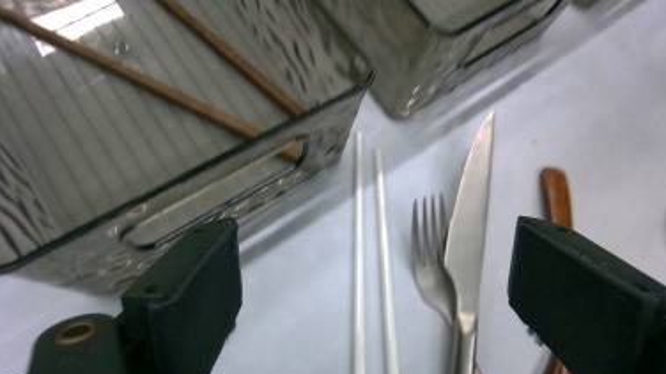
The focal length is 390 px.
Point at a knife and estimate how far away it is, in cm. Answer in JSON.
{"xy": [466, 234], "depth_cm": 21.1}
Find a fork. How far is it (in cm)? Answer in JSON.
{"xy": [434, 286], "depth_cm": 21.2}
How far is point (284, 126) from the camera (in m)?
0.144
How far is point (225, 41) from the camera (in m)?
0.238
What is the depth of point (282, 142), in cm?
15.2
